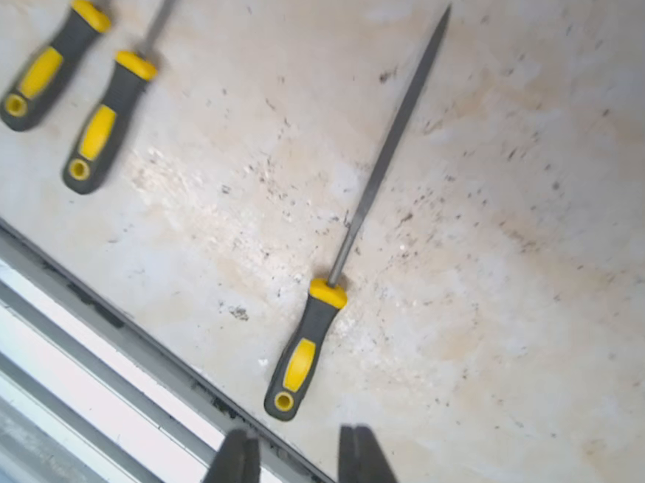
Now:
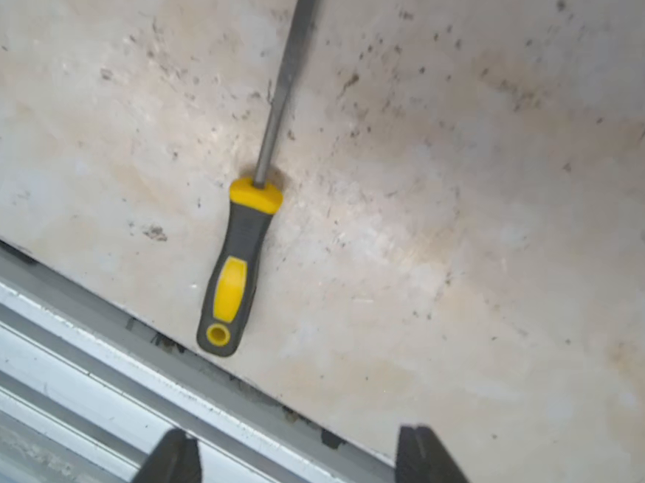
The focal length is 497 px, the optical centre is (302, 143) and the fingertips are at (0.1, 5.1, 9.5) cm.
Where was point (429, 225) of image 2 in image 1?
[453, 330]
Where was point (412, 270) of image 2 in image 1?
[438, 365]
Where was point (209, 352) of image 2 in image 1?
[272, 415]
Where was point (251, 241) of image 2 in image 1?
[320, 328]
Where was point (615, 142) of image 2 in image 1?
[591, 284]
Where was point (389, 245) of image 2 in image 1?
[422, 343]
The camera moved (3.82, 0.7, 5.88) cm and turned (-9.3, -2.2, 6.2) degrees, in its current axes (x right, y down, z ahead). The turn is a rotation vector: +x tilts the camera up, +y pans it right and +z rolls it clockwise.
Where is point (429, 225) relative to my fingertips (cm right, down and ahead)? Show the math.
Same point in image 1: (453, 330)
Lens distortion: small
With the camera's turn undone = (453, 330) rotated by (9.3, 2.2, -6.2) degrees = (482, 227)
Disparity in x = 482 − 429 = 53 px
Pixels from centre = 482 − 302 = 180 px
Depth = (focal length × move right − pixels from centre × move ahead) / disparity = (497 × 3.82 − 180 × 5.88) / 53 = (1898.54 − 1058.4) / 53 = 840.14 / 53 = 15.9 cm
Right of the camera ≈ 4.0 cm
Down from the camera ≈ 2.4 cm
Offset = (right, down, depth) − fingertips = (4.0, 2.4, 15.9) − (0.1, 5.1, 9.5) = (3.9, -2.7, 6.4) cm
Between the fingers? no
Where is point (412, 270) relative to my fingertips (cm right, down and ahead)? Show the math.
Same point in image 1: (438, 365)
Lens distortion: small
With the camera's turn undone = (438, 365) rotated by (9.3, 2.2, -6.2) degrees = (469, 260)
Disparity in x = 469 − 412 = 57 px
Pixels from centre = 469 − 302 = 167 px
Depth = (focal length × move right − pixels from centre × move ahead) / disparity = (497 × 3.82 − 167 × 5.88) / 57 = (1898.54 − 981.96) / 57 = 916.58 / 57 = 16.1 cm
Right of the camera ≈ 3.6 cm
Down from the camera ≈ 3.8 cm
Offset = (right, down, depth) − fingertips = (3.6, 3.8, 16.1) − (0.1, 5.1, 9.5) = (3.5, -1.3, 6.6) cm
Between the fingers? no
